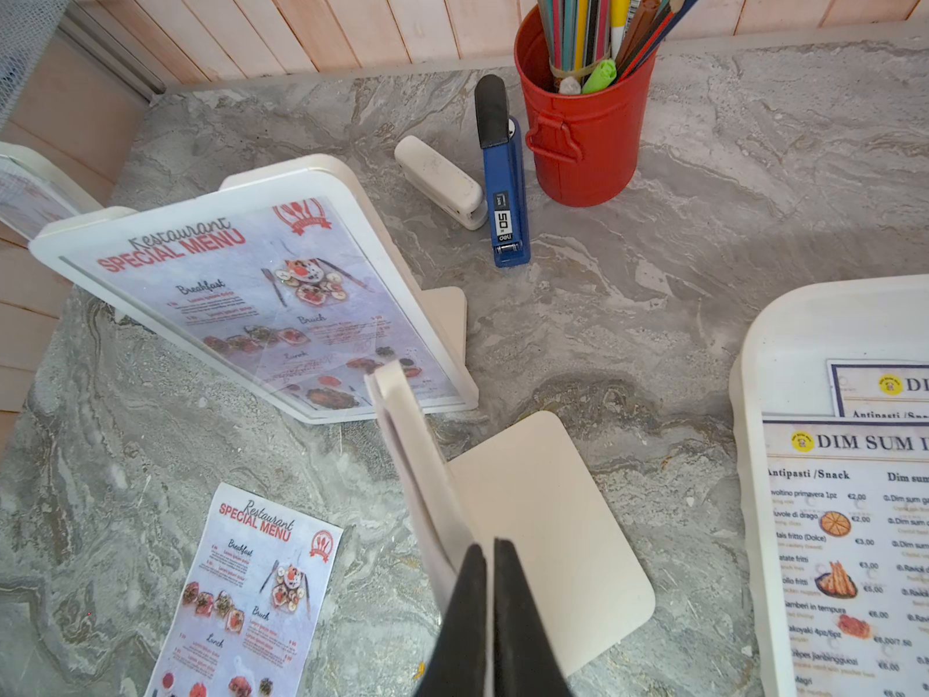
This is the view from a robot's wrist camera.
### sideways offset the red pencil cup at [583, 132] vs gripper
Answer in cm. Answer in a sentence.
In the left-right direction, the red pencil cup at [583, 132] is displaced from the claw by 6.1cm to the right.

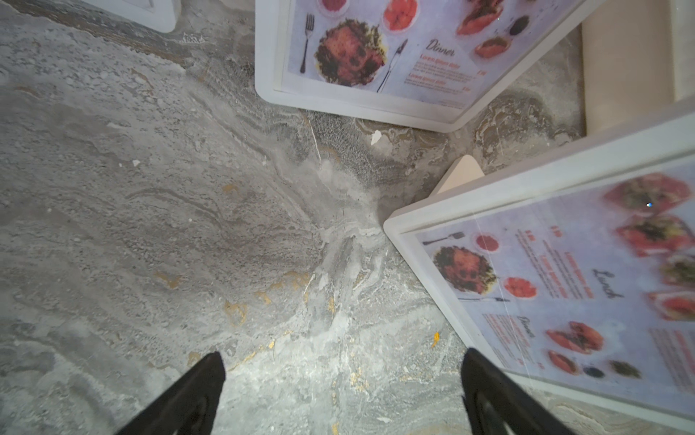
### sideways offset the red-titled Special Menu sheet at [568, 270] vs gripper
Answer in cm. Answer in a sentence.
In the left-right direction, the red-titled Special Menu sheet at [568, 270] is displaced from the claw by 11.2cm to the right.

